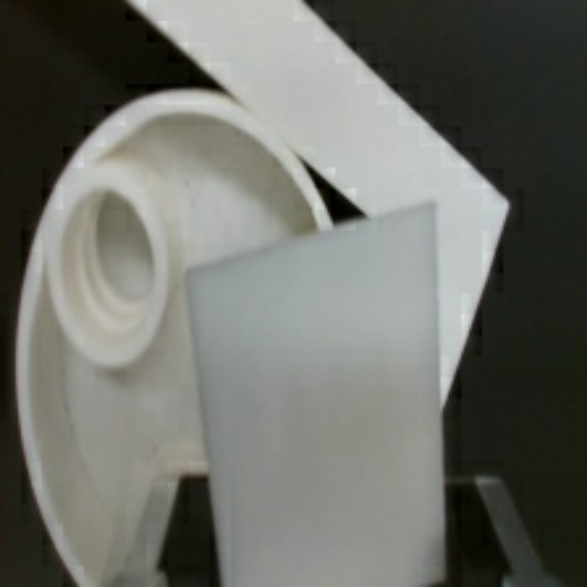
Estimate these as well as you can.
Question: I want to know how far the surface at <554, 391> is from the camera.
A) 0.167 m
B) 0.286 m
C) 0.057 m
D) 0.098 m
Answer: A) 0.167 m

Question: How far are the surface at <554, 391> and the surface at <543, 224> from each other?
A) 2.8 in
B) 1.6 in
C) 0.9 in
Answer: B) 1.6 in

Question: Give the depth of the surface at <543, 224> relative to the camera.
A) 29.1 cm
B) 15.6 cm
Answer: B) 15.6 cm

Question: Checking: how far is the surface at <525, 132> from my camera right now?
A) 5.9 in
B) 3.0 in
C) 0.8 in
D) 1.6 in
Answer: A) 5.9 in

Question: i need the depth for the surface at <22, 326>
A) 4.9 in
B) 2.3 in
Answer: A) 4.9 in

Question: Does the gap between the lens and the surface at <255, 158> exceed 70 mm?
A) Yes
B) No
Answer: A) Yes

